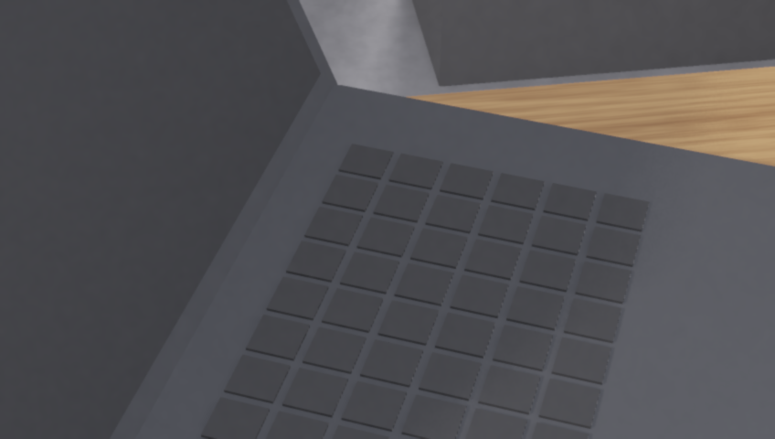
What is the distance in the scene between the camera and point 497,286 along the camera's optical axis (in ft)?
1.643

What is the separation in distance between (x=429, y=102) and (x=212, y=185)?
0.113m

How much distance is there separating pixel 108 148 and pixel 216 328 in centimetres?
7.1

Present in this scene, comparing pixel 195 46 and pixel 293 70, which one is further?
pixel 293 70

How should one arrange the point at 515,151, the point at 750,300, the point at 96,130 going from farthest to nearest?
the point at 515,151, the point at 750,300, the point at 96,130

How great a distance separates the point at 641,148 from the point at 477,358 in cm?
12.7

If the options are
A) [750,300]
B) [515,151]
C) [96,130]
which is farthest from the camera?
[515,151]

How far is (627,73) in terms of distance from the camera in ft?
7.106

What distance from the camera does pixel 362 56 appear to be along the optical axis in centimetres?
218.9

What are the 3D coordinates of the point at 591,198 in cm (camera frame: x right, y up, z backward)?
(7.3, 0.8, -53.7)

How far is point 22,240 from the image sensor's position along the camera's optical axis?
41.4 cm

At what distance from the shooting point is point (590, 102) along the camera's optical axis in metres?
0.602

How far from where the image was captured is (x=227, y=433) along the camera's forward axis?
1.477ft

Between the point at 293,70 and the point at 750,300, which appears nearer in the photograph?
the point at 750,300

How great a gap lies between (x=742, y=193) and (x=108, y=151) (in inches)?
9.04

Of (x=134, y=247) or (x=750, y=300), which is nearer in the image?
(x=134, y=247)

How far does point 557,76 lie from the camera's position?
215.1cm

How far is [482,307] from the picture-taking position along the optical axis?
19.41 inches

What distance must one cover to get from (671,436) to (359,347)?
0.330 feet

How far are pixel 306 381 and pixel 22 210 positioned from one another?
10.6 cm

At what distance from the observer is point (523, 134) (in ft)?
1.856

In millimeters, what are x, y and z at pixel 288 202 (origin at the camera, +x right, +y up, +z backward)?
(-35, 6, -534)

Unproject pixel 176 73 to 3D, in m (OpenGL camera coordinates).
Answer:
(-0.069, 0.048, -0.491)
